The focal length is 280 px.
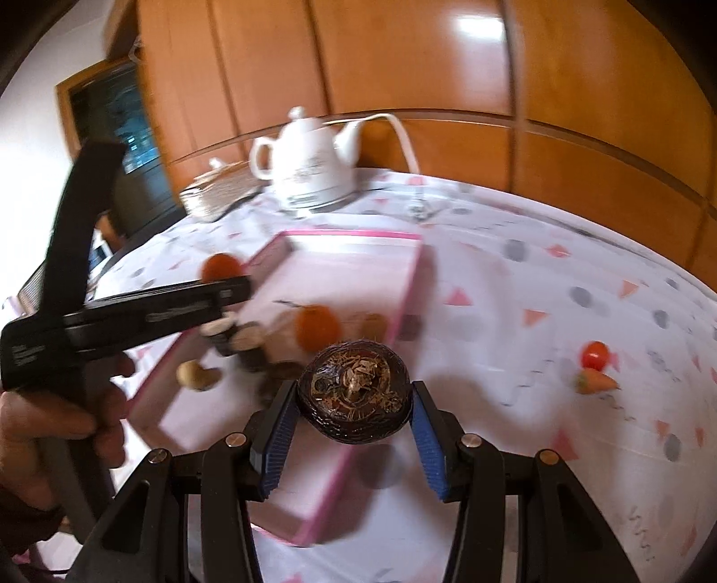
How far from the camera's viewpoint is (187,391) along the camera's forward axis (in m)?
0.208

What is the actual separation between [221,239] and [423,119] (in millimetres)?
424

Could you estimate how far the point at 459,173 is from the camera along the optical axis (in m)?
0.414

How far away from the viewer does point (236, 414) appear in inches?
7.43

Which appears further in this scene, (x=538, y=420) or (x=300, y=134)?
(x=300, y=134)

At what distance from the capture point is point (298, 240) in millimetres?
346

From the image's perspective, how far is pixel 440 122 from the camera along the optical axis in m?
0.368

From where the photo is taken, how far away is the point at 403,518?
125 mm

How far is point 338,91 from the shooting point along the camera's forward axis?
0.423 meters

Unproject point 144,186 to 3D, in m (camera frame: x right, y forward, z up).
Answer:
(-2.970, 2.791, 1.804)

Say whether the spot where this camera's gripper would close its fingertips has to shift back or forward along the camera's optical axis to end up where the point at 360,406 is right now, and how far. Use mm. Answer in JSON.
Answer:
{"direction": "back", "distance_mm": 33}

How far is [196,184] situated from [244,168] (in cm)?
12.6

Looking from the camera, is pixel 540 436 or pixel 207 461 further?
pixel 540 436

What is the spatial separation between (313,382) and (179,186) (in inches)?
60.17

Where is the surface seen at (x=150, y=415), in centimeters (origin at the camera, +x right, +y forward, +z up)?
(-18.2, 18.7, -9.3)

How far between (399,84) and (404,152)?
0.444 ft

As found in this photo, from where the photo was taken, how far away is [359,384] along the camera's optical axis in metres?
0.098

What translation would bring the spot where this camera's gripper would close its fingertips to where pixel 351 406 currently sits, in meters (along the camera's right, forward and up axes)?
(-0.001, -0.033, 0.003)

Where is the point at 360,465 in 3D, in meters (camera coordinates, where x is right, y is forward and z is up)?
(0.006, 0.154, -0.095)

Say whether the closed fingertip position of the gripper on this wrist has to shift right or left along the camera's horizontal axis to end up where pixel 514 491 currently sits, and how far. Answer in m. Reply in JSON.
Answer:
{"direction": "right", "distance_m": 0.047}

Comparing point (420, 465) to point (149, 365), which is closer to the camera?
point (420, 465)

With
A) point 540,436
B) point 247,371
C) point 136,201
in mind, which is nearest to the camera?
point 540,436

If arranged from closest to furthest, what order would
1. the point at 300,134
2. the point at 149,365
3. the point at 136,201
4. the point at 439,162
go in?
the point at 149,365, the point at 300,134, the point at 439,162, the point at 136,201

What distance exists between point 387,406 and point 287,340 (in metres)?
0.157

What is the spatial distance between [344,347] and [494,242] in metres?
0.276

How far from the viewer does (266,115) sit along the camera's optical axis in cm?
56.2

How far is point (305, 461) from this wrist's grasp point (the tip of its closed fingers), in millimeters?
72
